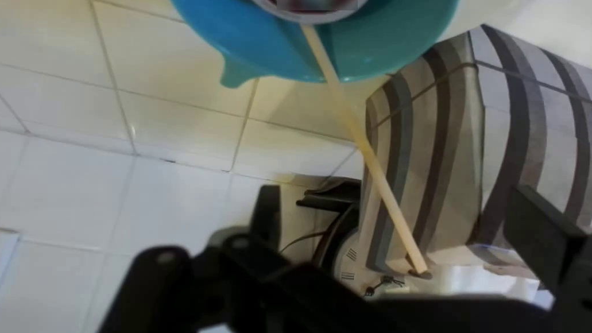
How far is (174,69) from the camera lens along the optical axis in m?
0.315

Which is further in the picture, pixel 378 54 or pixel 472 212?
pixel 472 212

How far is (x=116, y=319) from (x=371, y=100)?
0.820ft

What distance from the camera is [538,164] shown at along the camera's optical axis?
0.681 feet

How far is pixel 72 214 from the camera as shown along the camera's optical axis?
0.456m

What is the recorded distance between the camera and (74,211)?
458mm

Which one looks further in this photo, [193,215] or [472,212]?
[193,215]

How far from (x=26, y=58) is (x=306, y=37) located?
0.873 feet

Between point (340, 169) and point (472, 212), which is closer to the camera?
point (472, 212)

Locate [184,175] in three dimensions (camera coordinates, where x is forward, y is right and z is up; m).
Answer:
(0.499, -0.130, -0.011)

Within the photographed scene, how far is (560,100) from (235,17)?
186mm

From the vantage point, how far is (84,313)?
42.6 centimetres

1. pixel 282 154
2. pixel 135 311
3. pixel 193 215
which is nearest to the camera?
pixel 135 311

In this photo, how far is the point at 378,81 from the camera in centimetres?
29.5

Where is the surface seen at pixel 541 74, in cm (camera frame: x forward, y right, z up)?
(23.2, 13.9, 5.2)

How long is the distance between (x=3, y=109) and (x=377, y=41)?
1.341ft

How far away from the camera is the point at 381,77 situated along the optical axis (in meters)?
0.290

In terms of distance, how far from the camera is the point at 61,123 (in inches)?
17.31

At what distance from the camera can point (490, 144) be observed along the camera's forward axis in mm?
201

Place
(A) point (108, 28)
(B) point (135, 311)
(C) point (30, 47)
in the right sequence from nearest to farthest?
(B) point (135, 311)
(A) point (108, 28)
(C) point (30, 47)

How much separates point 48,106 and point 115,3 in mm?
199

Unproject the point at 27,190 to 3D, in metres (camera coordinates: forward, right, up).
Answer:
(0.455, -0.280, -0.025)

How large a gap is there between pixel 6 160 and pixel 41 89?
134 millimetres
